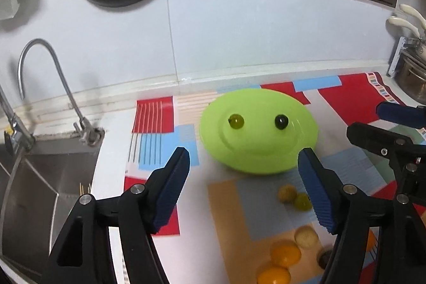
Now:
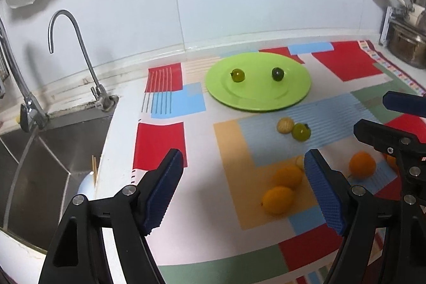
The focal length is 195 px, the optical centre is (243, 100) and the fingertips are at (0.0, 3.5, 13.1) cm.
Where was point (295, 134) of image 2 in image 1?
[297, 205]
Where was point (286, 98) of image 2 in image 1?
[289, 157]
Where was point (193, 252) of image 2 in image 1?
out of view
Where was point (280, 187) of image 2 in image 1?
[277, 269]
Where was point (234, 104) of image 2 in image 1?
[231, 163]
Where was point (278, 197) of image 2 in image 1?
[274, 280]
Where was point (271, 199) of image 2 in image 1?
[266, 280]
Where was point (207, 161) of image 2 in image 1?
[200, 230]
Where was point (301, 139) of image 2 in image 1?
[302, 209]
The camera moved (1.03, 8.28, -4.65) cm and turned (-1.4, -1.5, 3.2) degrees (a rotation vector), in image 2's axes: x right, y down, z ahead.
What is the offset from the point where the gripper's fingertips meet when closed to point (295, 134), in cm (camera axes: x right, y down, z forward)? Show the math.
In image 1: (297, 205)
Lens distortion: too large to triangulate
Depth ≈ 27.8 cm
Right of the camera ≈ 7.6 cm
Down from the camera ≈ 5.1 cm
Offset = (right, down, depth) - fingertips = (7.6, 5.1, 27.8) - (0.0, 3.5, 13.1) = (7.6, 1.6, 14.7) cm
Would the fingertips close on that exact spot? no
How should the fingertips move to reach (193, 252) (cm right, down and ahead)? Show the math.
In image 1: out of view, so can't triangulate
Depth ≈ 16.1 cm
Right of the camera ≈ -5.6 cm
Down from the camera ≈ 16.8 cm
Offset = (right, down, depth) - fingertips = (-5.6, 16.8, 16.1) - (0.0, 3.5, 13.1) = (-5.6, 13.3, 3.0) cm
Would the fingertips close on that exact spot? no
